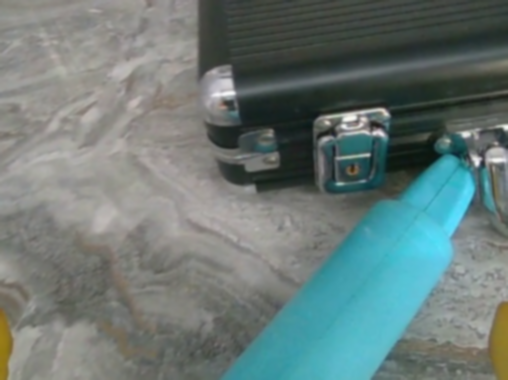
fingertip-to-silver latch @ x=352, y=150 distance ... 4 in
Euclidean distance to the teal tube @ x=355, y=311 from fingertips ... 2 in
